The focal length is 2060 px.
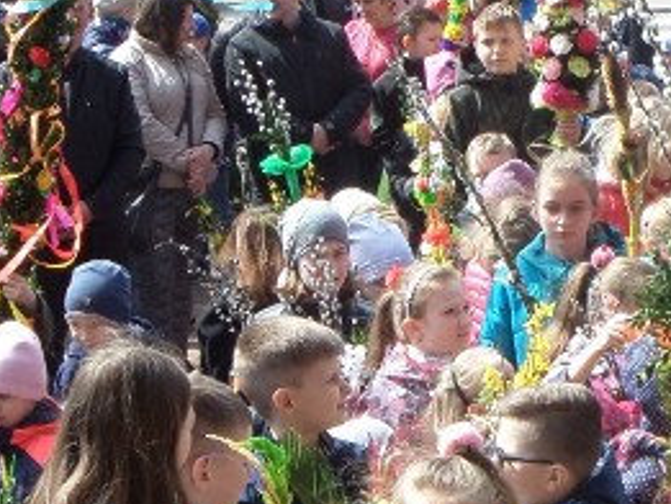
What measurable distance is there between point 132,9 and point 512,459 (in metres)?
6.30

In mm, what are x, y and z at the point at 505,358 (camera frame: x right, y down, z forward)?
(492, 309, 5933)

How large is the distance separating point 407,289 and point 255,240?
3.72 ft

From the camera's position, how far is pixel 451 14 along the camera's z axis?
10.8 metres

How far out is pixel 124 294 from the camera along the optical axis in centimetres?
640

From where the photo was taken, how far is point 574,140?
26.7 ft

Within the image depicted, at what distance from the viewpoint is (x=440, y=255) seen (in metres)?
7.35

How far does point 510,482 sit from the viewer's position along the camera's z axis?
442 cm

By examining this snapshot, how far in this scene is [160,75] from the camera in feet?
30.2

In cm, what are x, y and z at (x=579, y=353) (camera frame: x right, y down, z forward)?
(64, 26, 533)

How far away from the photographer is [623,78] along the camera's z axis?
6676 mm

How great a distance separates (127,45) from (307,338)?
4367 mm

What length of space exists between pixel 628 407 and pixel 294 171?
324cm

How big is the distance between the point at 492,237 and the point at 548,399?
2.40 metres

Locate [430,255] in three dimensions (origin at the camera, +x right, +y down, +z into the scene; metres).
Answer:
(0.34, 0.01, 7.44)

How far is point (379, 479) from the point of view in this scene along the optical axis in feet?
16.0

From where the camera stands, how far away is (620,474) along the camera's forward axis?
4.92 meters
